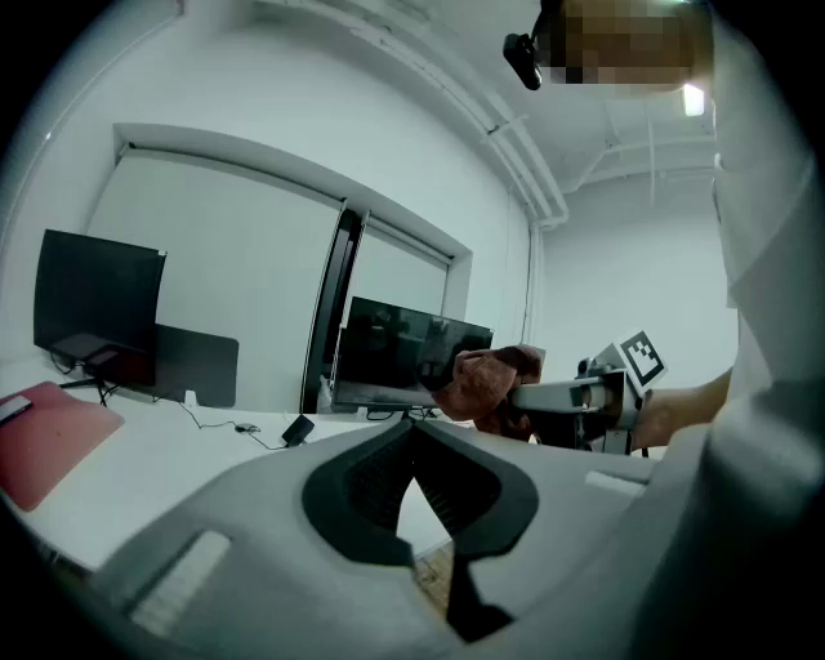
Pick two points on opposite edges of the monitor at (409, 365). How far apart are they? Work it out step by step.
Real size ~ 37.0 cm
Edge pixels: (399, 409), (422, 313)
Apparent size = sqrt((422 - 399)**2 + (409 - 313)**2) = 99 px
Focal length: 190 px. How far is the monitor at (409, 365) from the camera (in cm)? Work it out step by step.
Depth = focal length * real size / apparent size = 190 * 37.0 / 99 = 71.0 cm
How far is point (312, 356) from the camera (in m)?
0.908
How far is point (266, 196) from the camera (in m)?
0.656
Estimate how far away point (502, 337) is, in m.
1.614
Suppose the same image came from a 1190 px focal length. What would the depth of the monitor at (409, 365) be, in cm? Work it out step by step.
Depth = focal length * real size / apparent size = 1190 * 37.0 / 99 = 444.7 cm
